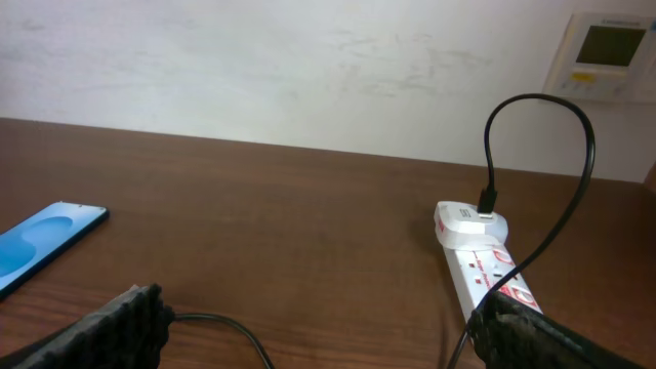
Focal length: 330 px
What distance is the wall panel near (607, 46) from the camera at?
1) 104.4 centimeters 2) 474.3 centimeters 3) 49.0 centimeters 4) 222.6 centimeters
3) 49.0 centimeters
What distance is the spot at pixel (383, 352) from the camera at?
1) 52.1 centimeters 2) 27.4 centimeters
2) 27.4 centimeters
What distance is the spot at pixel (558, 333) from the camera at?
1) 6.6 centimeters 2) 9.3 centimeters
1) 6.6 centimeters
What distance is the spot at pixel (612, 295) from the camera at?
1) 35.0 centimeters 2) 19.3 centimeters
1) 35.0 centimeters
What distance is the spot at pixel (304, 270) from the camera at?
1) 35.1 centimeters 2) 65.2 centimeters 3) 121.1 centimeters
1) 35.1 centimeters
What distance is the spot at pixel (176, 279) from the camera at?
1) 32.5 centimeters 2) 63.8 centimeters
1) 32.5 centimeters
